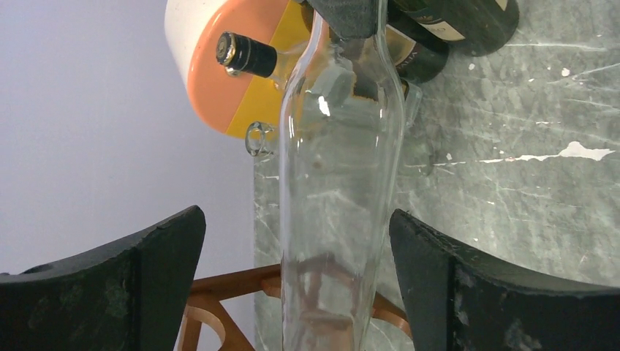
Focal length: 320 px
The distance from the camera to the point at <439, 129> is 411 mm.
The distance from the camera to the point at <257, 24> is 372 mm.
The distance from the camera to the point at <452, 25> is 303 mm.
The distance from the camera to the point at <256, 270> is 438 mm.
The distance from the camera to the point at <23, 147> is 475 mm.
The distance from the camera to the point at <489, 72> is 368 mm.
